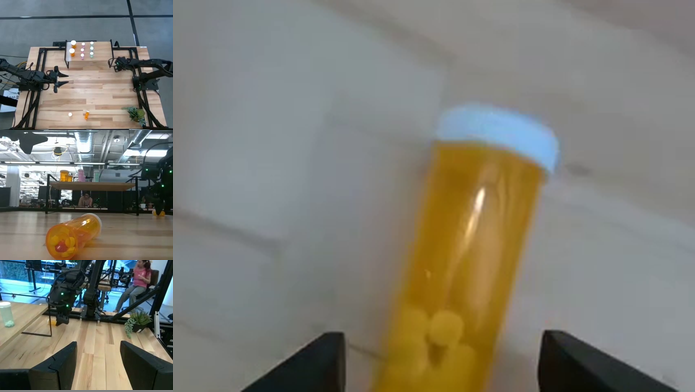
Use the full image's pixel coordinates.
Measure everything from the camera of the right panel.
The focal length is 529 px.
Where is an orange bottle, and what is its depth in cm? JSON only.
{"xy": [462, 286], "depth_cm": 10.9}
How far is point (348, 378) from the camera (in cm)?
11.7
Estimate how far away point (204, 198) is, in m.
0.113
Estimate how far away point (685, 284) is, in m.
0.131
